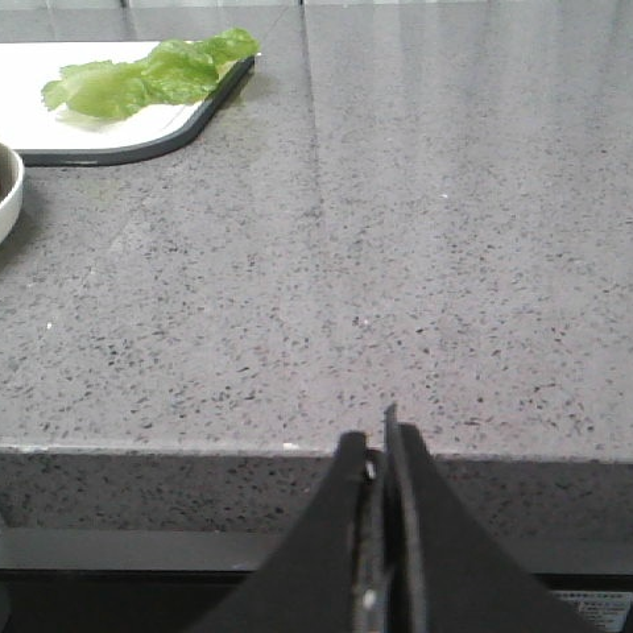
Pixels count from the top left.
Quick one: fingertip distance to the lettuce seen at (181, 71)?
approx. 38 cm
